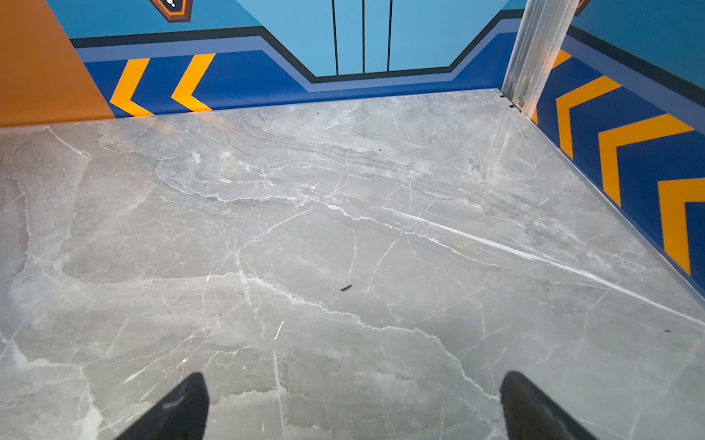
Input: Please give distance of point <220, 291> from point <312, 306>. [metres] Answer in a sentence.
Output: The distance is about 0.069 m.
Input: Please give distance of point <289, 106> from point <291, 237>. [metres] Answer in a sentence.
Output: The distance is about 0.217 m.
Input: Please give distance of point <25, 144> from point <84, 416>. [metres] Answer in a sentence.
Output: The distance is about 0.357 m.
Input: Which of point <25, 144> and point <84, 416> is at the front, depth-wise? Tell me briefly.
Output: point <84, 416>
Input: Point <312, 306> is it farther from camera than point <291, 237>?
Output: Nope.
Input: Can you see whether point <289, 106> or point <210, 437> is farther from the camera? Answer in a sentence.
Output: Point <289, 106> lies farther out.
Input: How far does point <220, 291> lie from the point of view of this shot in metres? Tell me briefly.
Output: Looks like 0.214 m.
